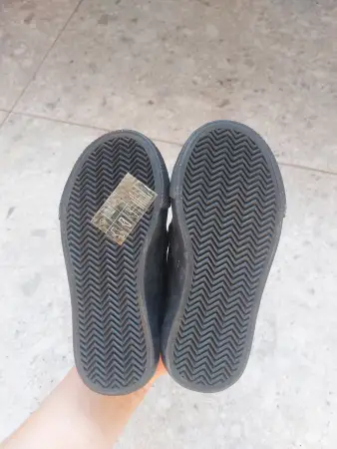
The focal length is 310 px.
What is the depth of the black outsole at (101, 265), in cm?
28.9
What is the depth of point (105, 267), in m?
0.25
